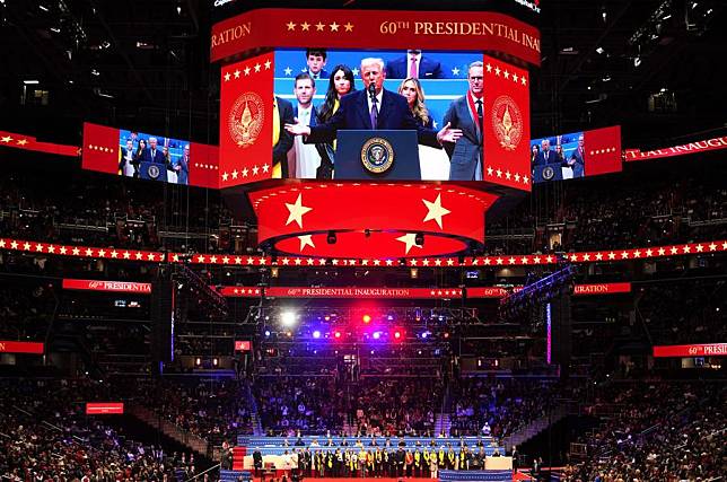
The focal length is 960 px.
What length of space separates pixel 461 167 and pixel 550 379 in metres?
32.3

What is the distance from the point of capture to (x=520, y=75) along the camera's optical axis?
1473 centimetres

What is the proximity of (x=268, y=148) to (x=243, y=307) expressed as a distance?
3531 cm

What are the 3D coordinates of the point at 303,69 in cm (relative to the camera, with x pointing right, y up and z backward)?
(-88, 251, -1402)

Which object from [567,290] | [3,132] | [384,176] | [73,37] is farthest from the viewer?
[3,132]

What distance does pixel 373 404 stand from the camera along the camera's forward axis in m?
43.8

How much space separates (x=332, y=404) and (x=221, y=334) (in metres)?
6.79

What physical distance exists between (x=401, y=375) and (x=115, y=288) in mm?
13858

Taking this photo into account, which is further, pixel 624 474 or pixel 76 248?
pixel 76 248

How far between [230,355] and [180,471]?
14258mm

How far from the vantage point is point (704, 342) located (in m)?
37.1

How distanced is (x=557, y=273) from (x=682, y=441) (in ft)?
28.7

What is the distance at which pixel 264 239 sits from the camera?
15328mm

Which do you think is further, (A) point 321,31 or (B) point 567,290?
(B) point 567,290

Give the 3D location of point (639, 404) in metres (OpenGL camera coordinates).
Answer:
(11.03, -6.54, -38.22)

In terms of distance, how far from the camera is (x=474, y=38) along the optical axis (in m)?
14.0

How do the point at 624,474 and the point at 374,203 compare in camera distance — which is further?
the point at 624,474

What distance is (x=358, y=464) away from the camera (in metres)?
36.2

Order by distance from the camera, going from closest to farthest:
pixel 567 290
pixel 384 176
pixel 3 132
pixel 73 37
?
pixel 384 176, pixel 567 290, pixel 73 37, pixel 3 132

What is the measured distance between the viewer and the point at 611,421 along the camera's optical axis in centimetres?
3769

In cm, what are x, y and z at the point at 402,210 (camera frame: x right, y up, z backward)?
(59, 46, -1455)

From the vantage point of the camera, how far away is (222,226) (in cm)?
4753

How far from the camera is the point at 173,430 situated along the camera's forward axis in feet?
129
